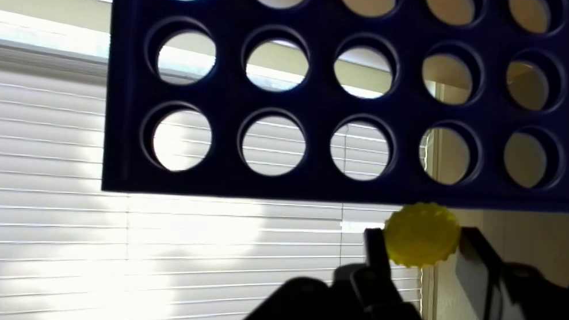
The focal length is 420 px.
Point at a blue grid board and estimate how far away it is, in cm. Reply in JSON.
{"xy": [241, 23], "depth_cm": 16.3}
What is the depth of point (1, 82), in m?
0.509
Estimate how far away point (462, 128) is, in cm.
17.8
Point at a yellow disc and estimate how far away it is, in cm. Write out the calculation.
Location: (423, 228)
Edges: (417, 203), (428, 265)
Apparent size = √((428 - 417)² + (265 - 203)²) = 63 px
Physical size ≈ 2.5 cm
Depth = focal length × physical size / apparent size = 420 × 2.5 / 63 = 16.7 cm
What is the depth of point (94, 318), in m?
0.551
